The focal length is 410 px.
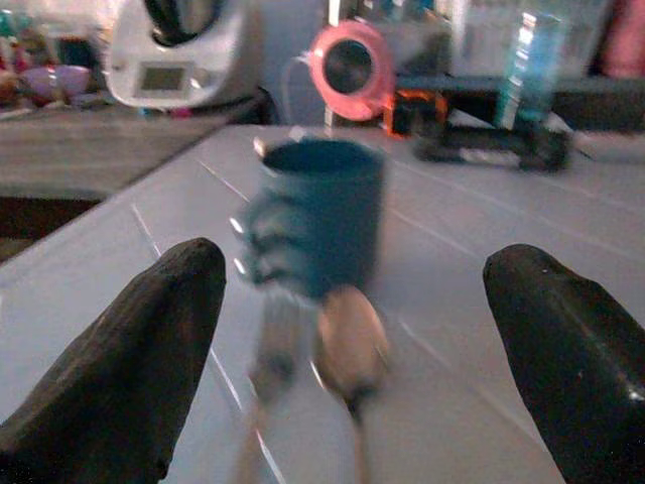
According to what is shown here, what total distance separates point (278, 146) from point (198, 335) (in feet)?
0.602

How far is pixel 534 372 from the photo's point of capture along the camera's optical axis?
0.259ft

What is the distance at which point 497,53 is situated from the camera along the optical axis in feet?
2.026

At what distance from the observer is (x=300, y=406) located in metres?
0.186

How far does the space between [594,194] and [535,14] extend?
29.2 cm

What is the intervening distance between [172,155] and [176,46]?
367mm

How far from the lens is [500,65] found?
2.051 ft

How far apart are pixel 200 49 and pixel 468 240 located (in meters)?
0.692

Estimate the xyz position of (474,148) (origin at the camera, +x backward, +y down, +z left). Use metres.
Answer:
(-0.495, -0.108, -0.188)

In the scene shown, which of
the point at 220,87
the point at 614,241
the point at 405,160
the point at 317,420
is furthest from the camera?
the point at 220,87

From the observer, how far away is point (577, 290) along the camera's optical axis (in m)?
0.073

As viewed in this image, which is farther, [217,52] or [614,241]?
[217,52]

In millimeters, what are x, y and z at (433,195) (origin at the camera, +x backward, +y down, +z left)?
(-424, -44, -118)

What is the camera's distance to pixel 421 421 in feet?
0.595

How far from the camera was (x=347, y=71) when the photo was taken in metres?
0.640

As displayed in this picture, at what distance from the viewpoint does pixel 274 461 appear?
16.4 cm

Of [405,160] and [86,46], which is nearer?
[405,160]

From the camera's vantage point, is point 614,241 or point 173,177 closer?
point 614,241

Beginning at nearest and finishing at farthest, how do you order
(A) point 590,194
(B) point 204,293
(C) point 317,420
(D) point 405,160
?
(B) point 204,293 → (C) point 317,420 → (A) point 590,194 → (D) point 405,160

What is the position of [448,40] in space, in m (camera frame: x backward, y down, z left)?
(-0.638, -0.310, -0.203)

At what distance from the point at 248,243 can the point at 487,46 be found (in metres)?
0.574

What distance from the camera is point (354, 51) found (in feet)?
2.044

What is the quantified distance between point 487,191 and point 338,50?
0.343 metres
